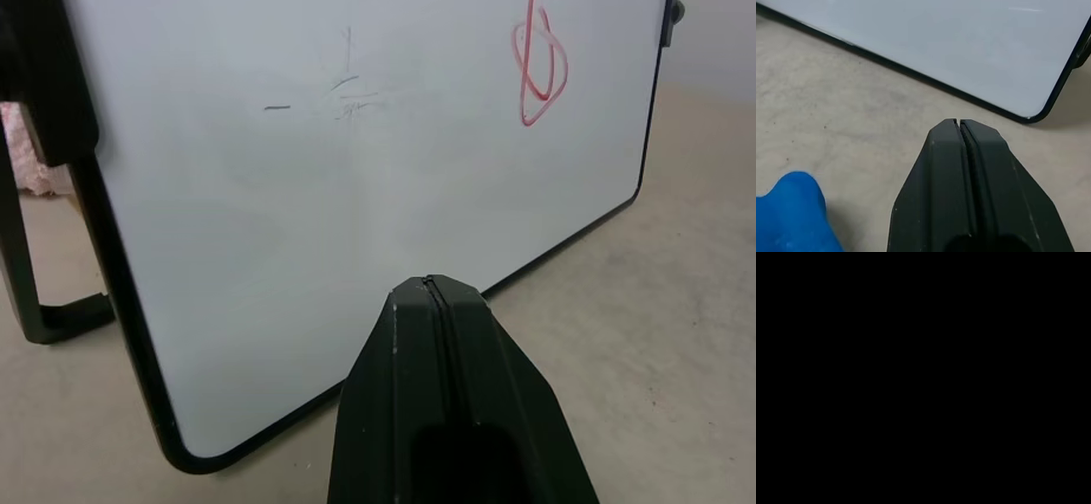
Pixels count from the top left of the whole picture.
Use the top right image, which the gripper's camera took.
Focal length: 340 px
I'd like the distance from the camera to pixel (x=902, y=194). Measure in inches.
=> 2.8
I'd like the distance from the camera to pixel (x=823, y=55). Measure in inches.
=> 9.0
I'd like the distance from the camera to pixel (x=1048, y=167). Measure in inches.
=> 7.6
I'd like the distance from the camera to pixel (x=825, y=20). Measure in inches.
=> 9.0
I'd like the distance from the camera to pixel (x=809, y=26). Measure in inches.
=> 9.4
I'd like the distance from the camera to pixel (x=855, y=227). Measure in inches.
=> 5.9
Let me know the depth of pixel (x=1007, y=75). Measure in inches.
=> 7.9
